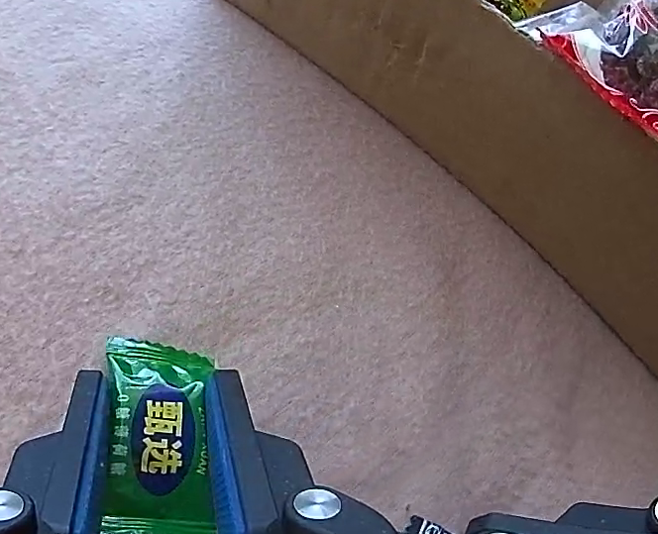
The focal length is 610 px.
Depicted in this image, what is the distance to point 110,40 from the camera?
0.590 ft

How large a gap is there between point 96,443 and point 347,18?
0.148 metres

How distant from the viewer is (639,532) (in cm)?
11.1

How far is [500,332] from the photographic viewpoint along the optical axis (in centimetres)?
17.3

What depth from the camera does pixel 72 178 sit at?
0.147 metres

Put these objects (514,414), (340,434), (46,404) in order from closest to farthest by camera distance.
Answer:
1. (46,404)
2. (340,434)
3. (514,414)

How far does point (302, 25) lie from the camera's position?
19.8 centimetres

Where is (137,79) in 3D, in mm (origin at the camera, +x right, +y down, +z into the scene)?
(-57, -58, 174)

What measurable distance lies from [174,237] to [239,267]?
1.8 centimetres

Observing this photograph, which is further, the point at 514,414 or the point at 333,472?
the point at 514,414

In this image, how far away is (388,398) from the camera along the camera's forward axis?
0.147 metres

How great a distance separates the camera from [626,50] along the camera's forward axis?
0.134m

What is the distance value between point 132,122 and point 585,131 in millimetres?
127

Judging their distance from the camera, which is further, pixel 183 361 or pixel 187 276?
pixel 187 276

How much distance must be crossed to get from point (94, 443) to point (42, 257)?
0.061 metres

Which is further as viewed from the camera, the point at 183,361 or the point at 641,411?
the point at 641,411

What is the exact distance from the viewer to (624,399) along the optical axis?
17.8cm

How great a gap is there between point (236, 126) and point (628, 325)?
0.142m

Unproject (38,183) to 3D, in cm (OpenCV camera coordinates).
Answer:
(-7.4, -2.1, 14.2)

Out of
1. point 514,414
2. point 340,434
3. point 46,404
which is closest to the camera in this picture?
point 46,404

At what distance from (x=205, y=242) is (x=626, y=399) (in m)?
0.142

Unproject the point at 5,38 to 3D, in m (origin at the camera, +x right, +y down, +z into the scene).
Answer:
(-0.100, -0.074, 0.164)

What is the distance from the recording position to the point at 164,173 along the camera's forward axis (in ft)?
0.522
